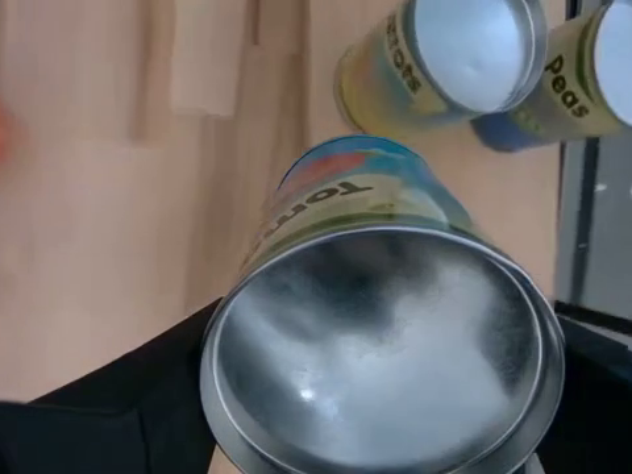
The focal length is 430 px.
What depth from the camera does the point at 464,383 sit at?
3.48 inches

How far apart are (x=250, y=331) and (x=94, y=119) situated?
241 millimetres

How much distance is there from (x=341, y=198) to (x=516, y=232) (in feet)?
0.878

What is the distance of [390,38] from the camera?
190 mm

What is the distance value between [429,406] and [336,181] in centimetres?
5.3

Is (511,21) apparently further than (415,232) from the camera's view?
Yes

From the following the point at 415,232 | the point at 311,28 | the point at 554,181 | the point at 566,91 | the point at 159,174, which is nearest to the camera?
the point at 415,232

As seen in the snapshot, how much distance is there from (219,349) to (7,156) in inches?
9.81

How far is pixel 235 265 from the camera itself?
0.979 feet

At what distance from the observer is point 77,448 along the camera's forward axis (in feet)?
0.154

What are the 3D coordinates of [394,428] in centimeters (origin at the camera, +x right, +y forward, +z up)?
(1.7, 9.1, -4.1)

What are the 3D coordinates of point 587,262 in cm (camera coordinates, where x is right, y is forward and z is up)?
(99.7, 151.9, -9.4)

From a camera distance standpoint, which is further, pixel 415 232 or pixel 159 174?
pixel 159 174

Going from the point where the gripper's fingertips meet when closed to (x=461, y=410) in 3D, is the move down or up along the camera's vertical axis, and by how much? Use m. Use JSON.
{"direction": "down", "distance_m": 0.018}

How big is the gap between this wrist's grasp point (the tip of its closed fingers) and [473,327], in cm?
2.9

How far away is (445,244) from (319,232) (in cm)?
2.4

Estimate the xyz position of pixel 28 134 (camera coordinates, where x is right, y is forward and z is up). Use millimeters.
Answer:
(-172, 259, 61)

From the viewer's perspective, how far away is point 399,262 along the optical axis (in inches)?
3.22

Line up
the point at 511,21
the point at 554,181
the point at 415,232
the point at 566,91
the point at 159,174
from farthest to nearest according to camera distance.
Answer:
the point at 554,181, the point at 159,174, the point at 566,91, the point at 511,21, the point at 415,232

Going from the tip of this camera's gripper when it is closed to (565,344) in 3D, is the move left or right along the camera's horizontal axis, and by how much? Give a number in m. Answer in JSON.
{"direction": "right", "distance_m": 0.032}

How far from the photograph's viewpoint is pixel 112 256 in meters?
0.276

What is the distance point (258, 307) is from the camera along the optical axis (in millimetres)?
83

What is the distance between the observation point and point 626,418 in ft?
0.202

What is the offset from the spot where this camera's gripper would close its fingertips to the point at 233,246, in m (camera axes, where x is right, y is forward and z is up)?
(-0.071, 0.189, 0.012)

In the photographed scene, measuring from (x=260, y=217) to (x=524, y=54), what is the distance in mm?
188

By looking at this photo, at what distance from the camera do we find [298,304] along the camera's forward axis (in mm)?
84

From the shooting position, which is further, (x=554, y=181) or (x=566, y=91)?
(x=554, y=181)
